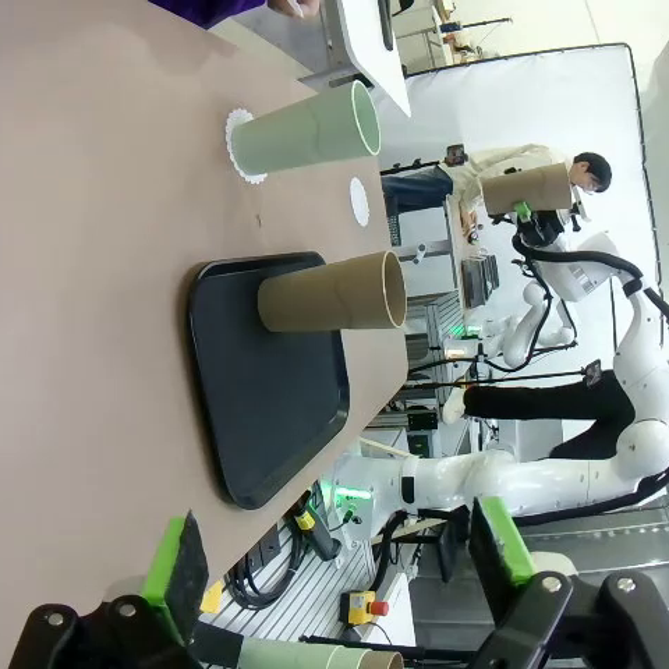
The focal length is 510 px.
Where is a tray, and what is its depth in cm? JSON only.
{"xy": [271, 406], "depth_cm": 58.7}
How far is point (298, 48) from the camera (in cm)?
295.0
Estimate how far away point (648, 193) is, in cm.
295.9
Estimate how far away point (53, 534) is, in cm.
29.4
